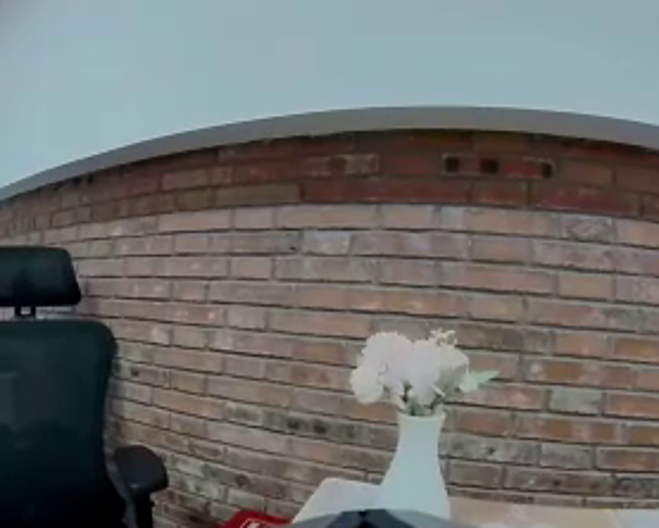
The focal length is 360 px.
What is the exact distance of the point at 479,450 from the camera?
0.638 metres

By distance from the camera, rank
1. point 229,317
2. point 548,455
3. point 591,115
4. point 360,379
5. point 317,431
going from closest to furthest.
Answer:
point 360,379 → point 591,115 → point 548,455 → point 317,431 → point 229,317

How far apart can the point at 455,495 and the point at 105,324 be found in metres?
1.081

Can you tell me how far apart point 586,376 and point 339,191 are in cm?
65.7

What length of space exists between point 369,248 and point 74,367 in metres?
0.874

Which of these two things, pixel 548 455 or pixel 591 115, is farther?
pixel 548 455

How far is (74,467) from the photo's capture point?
780 millimetres

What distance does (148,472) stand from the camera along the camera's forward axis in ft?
1.947

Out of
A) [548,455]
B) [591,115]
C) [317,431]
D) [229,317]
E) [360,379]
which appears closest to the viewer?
[360,379]

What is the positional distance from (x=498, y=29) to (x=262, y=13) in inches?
19.77

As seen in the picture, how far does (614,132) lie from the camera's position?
0.560 m

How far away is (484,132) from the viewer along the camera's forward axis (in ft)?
2.371

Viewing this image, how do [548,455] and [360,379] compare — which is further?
[548,455]

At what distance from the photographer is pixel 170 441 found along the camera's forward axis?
0.887 m

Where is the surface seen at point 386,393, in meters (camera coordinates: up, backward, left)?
(-0.142, -0.372, -0.062)

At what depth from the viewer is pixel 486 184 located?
0.710 m

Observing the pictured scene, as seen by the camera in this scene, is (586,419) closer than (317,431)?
Yes

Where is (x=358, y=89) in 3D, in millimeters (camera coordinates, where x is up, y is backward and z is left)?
(333, -670, -50)

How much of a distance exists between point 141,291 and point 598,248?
1131 mm

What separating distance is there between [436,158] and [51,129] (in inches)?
44.99

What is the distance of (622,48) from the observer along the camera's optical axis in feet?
1.710

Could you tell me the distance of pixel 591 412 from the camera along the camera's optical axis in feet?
1.896

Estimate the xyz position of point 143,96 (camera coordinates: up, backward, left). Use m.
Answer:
(0.436, -0.855, 0.465)
